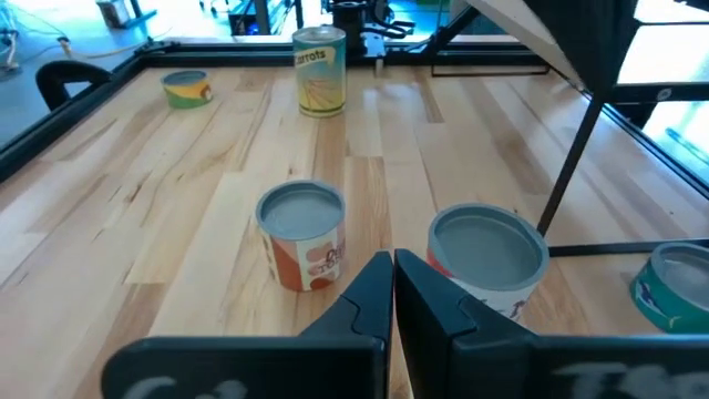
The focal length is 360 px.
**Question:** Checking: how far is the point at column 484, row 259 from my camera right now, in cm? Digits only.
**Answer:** 19.4

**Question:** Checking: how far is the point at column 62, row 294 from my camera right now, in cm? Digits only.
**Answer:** 26.7

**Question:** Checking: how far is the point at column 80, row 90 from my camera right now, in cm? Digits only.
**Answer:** 52.8

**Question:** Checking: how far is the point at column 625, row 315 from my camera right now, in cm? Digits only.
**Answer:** 25.6

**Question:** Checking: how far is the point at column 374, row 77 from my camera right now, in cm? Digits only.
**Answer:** 59.8

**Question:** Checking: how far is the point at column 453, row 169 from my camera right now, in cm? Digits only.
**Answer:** 39.4

